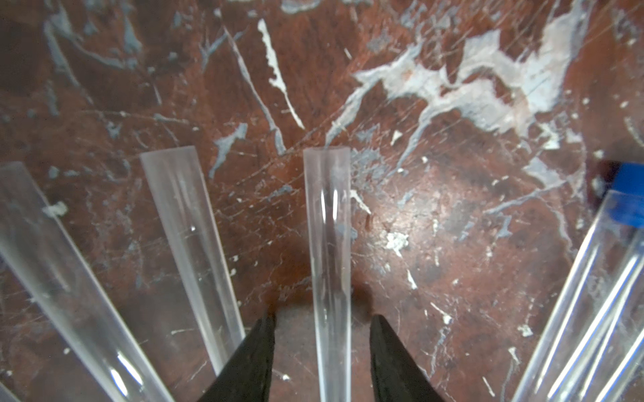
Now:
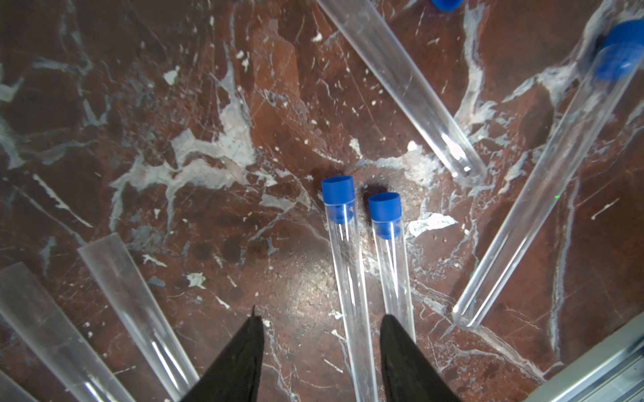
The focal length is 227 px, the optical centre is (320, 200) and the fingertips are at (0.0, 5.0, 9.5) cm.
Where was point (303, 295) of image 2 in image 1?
[505, 298]
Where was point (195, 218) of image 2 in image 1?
[438, 161]
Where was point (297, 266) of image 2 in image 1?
[519, 261]
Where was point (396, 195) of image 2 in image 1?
out of view
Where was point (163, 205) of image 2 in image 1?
[408, 129]
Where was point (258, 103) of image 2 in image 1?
[602, 27]
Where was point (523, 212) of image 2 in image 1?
out of view
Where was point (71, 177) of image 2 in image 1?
[310, 45]
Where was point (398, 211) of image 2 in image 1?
out of view
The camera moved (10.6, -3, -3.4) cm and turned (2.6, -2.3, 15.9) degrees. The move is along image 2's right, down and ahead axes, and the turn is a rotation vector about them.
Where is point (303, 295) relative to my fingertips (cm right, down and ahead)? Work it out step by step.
In image 1: (505, 298)
Lens distortion: small
Corrected for the turn = (505, 298) rotated by (-2.6, 2.3, -15.9) degrees = (546, 255)
Shift in x = 546 - 303 = 243 px
Pixels from centre = 546 - 320 = 226 px
Depth = (focal length * move right - pixels from centre * move ahead) / shift = (227 * 10.6 - 226 * (-3.4)) / 243 = (2406.2 - (-768.4)) / 243 = 3174.6 / 243 = 13.1 cm
Right of the camera ~ -1.0 cm
Down from the camera ~ 5.2 cm
From the fingertips = (right, down, depth) - fingertips = (-1.0, 5.2, 13.1) - (0.0, 5.0, 9.5) = (-1.0, 0.2, 3.6) cm
Would the fingertips close on that exact spot? no
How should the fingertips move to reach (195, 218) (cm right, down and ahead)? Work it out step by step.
In image 1: (438, 161)
Lens distortion: small
Corrected for the turn = (438, 161) rotated by (-2.6, 2.3, -15.9) degrees = (434, 138)
Shift in x = 434 - 195 = 239 px
Pixels from centre = 434 - 320 = 114 px
Depth = (focal length * move right - pixels from centre * move ahead) / shift = (227 * 10.6 - 114 * (-3.4)) / 239 = (2406.2 - (-387.6)) / 239 = 2793.8 / 239 = 11.7 cm
Right of the camera = (x - centre x) * depth / focal length = (195 - 320) * 11.7 / 227 = -6.4 cm
Down from the camera = (y - centre y) * depth / focal length = (218 - 200) * 11.7 / 227 = 0.9 cm
From the fingertips = (right, down, depth) - fingertips = (-6.4, 0.9, 11.7) - (0.0, 5.0, 9.5) = (-6.4, -4.1, 2.2) cm
Would the fingertips close on that exact spot? no
